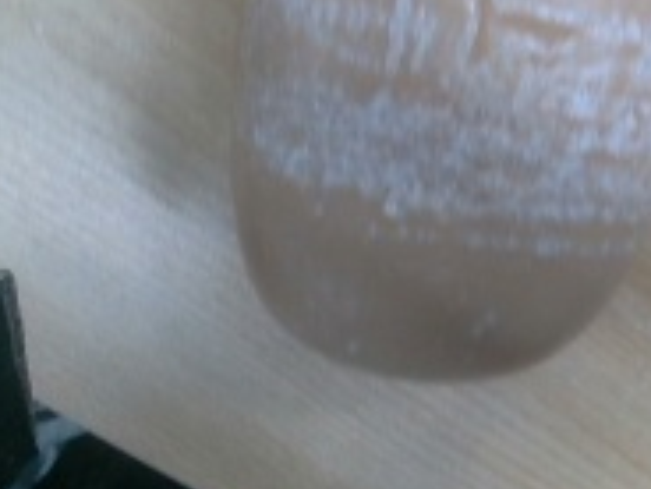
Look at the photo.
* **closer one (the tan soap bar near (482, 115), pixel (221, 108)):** tan soap bar near (482, 115)
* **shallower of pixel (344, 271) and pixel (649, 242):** pixel (344, 271)
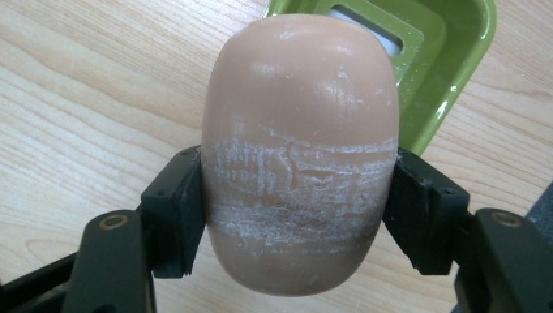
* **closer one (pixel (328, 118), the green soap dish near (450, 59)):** pixel (328, 118)
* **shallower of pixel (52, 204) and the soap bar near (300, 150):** soap bar near (300, 150)
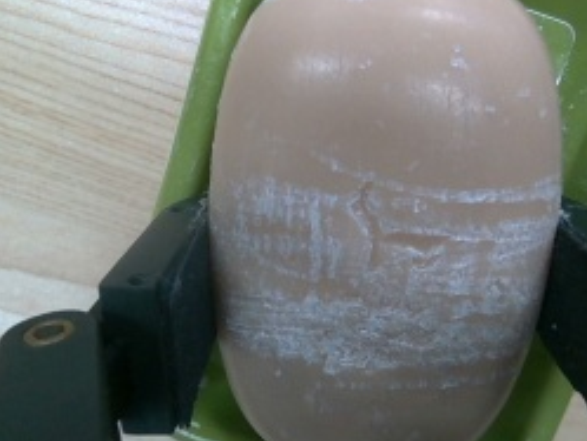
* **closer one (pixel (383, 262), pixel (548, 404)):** pixel (383, 262)
